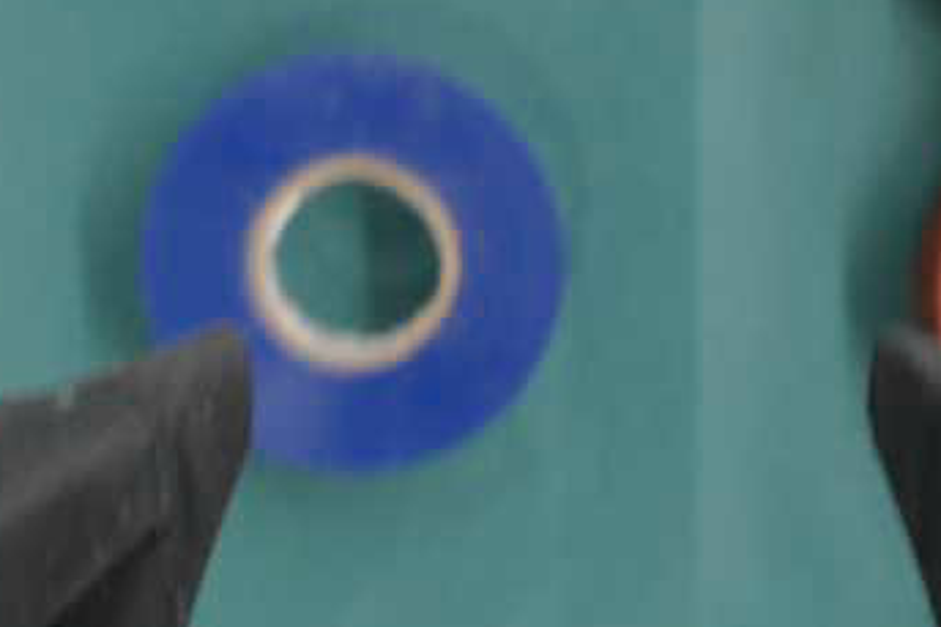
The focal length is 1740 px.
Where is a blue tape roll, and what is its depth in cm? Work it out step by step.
Pixel: (343, 401)
Edges: (222, 100), (492, 416)
Size in the image = √((492 - 222)² + (416 - 100)²) = 416 px
Real size ≈ 7.4 cm
Distance from the camera = focal length · real size / size in the image = 1740 · 7.4 / 416 = 31.0 cm
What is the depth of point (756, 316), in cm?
33.2
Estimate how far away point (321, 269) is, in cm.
32.7
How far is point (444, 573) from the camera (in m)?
0.33
